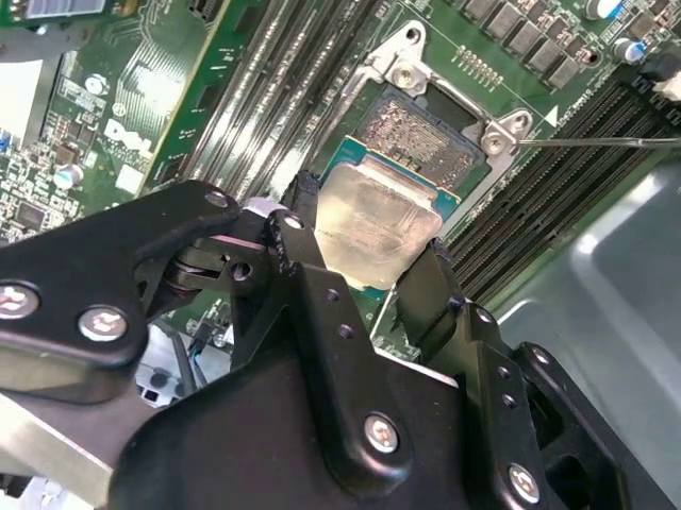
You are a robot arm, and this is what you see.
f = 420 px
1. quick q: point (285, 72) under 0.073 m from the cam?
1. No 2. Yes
1. No
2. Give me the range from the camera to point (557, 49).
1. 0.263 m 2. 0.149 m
2. 0.149 m
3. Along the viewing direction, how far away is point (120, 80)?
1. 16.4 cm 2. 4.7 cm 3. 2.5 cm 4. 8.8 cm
1. 16.4 cm
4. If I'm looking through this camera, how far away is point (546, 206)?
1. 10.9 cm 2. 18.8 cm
2. 18.8 cm
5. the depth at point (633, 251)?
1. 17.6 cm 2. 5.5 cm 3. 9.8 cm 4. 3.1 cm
1. 17.6 cm
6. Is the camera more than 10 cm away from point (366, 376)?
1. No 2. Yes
1. No
